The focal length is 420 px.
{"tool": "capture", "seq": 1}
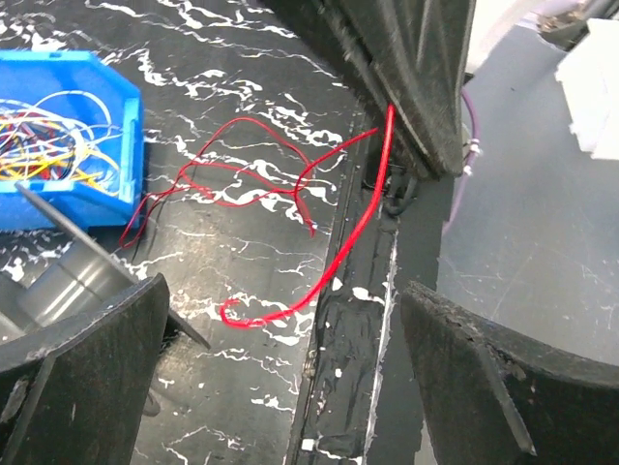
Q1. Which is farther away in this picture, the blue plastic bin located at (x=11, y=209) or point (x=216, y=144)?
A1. point (x=216, y=144)

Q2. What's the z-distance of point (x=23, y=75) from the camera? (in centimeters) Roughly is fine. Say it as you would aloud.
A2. forty centimetres

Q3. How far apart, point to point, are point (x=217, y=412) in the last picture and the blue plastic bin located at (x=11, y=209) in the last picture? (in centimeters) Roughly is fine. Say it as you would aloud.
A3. twenty-eight centimetres

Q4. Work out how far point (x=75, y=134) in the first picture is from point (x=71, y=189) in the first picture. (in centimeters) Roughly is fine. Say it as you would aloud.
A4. twelve centimetres

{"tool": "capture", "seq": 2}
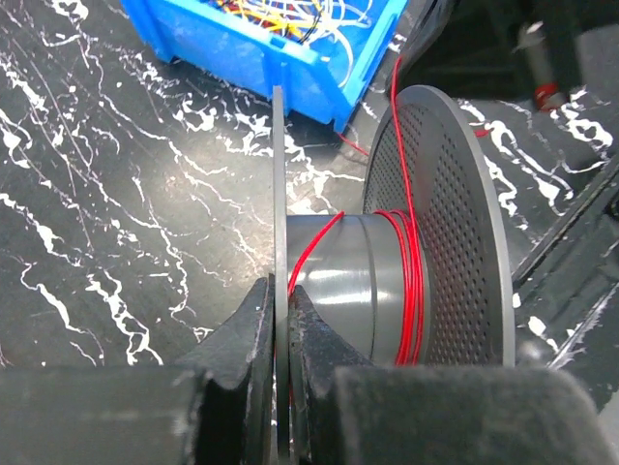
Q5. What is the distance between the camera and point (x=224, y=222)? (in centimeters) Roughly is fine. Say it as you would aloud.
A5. forty centimetres

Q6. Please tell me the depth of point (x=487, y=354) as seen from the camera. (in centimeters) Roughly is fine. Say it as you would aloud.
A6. thirteen centimetres

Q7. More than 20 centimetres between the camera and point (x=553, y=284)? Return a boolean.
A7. true

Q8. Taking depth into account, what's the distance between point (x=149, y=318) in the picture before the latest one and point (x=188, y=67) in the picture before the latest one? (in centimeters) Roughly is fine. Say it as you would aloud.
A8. forty-nine centimetres

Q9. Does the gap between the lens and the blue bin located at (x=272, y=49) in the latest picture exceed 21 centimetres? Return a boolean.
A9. true

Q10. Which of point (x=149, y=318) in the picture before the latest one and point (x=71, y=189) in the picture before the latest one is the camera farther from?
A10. point (x=71, y=189) in the picture before the latest one

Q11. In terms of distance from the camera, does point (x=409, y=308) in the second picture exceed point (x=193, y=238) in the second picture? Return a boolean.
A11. false

